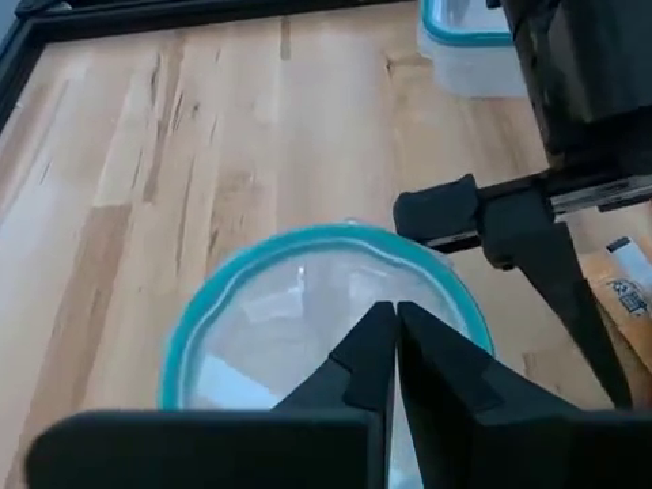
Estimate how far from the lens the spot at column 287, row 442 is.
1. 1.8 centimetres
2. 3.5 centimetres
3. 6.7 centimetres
2.
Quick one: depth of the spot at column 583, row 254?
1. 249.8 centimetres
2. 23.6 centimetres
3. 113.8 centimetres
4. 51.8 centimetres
2.
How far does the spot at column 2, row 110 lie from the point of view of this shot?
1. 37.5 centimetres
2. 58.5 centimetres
1.
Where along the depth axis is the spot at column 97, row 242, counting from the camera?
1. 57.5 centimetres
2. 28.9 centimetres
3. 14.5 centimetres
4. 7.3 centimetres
2.
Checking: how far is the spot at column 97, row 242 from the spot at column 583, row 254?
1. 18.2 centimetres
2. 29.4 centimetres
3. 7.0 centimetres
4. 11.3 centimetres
2.
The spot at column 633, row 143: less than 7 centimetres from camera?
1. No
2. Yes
1.
